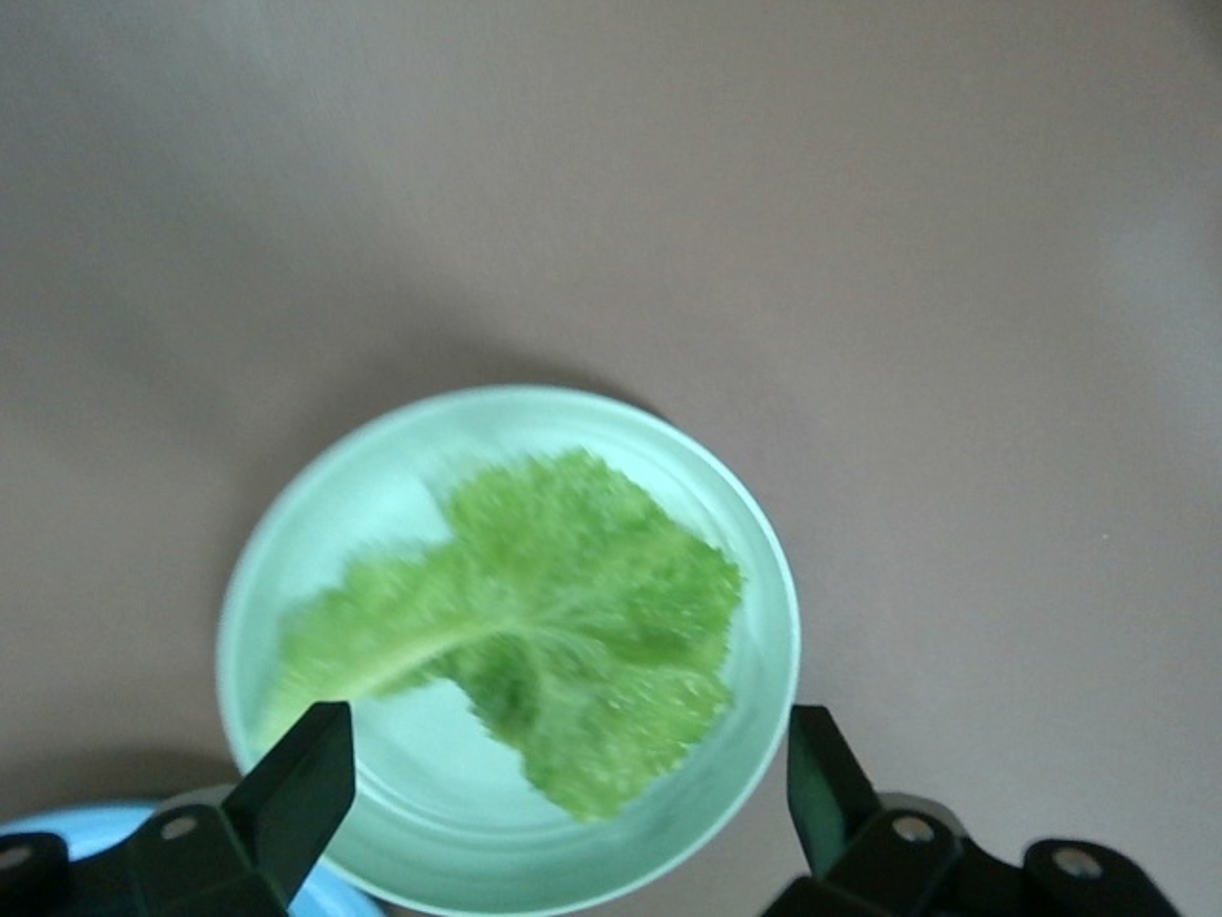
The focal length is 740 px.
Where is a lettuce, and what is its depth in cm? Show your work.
Pixel: (569, 606)
Endpoints: (344, 573), (719, 671)
Size in pixels = √((719 - 344)² + (671 - 573)²) = 388 px
Real size ≈ 14.0 cm
Depth = focal length × real size / size in pixels = 740 × 14.0 / 388 = 26.7 cm
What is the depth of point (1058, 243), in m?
0.283
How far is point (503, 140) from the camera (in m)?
0.246
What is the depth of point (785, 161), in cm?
26.1
